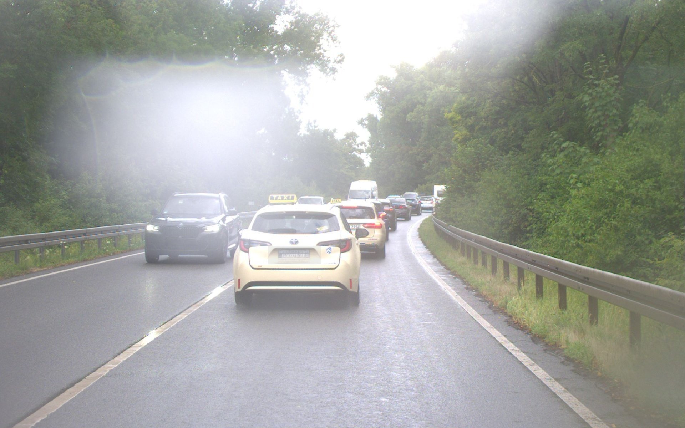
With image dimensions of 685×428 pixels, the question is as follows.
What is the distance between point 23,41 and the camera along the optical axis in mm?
35029

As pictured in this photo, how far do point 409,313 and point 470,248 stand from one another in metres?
15.6

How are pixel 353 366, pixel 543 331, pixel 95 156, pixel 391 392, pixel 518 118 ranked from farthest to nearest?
pixel 518 118 → pixel 95 156 → pixel 543 331 → pixel 353 366 → pixel 391 392

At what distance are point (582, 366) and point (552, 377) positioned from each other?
2.54 ft

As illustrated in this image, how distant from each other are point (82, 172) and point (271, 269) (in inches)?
1233

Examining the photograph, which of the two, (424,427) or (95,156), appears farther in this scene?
(95,156)

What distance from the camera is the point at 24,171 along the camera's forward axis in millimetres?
39791

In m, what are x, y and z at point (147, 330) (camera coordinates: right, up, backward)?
(-2.24, -1.40, -14.19)

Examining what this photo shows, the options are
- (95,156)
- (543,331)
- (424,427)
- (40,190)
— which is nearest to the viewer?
(424,427)

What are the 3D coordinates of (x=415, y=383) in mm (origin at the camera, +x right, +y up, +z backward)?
(625, -1445, -10227)

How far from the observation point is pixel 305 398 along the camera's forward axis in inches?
369

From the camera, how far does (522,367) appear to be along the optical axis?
36.4 feet

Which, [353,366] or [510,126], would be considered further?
[510,126]

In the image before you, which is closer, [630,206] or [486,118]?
[630,206]

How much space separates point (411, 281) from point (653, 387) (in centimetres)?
1329

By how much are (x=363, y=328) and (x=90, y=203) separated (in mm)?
29709

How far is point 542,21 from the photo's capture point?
1200 inches

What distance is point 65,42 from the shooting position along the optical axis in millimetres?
35285

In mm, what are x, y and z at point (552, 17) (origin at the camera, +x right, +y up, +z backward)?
(5244, 4702, -30136)

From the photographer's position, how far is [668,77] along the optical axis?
1366 inches

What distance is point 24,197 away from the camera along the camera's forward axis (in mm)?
37591

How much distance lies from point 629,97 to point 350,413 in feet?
84.8

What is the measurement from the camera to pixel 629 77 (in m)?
33.1
